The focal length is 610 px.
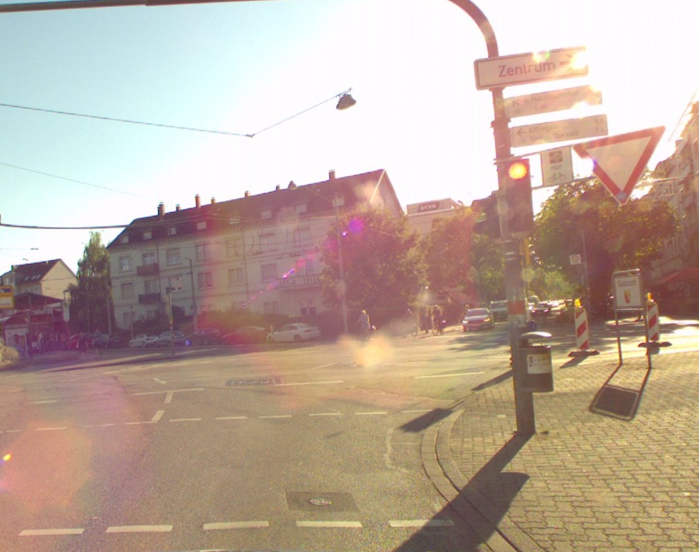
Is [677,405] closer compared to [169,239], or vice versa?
[677,405]

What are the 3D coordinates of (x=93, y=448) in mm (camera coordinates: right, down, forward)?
(-3171, 2106, 6940)

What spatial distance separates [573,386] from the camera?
10.5 m

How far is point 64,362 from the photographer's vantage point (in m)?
31.9

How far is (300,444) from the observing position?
709 centimetres

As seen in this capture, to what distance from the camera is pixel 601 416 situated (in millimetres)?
8041

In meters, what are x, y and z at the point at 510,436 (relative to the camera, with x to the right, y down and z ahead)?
(1.73, 1.80, 7.31)

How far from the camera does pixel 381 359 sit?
18.4 meters

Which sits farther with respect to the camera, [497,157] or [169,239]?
[169,239]

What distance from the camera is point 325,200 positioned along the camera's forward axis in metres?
70.3

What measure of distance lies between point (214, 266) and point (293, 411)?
65.1m

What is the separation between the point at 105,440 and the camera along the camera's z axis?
742 cm

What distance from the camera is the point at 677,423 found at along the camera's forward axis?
7.31 metres

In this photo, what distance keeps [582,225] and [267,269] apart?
3608 cm

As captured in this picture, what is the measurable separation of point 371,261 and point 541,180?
41.8m

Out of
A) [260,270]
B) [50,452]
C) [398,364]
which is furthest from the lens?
[260,270]

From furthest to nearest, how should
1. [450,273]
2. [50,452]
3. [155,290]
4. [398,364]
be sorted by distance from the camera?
[450,273], [155,290], [398,364], [50,452]

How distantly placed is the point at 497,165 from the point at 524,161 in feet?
1.29

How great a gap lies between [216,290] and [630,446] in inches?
2698

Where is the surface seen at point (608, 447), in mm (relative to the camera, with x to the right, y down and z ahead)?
(2449, 1692, 6566)

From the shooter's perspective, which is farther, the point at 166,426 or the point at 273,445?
the point at 166,426

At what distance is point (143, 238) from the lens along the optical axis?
250ft

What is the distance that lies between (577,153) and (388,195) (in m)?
68.1
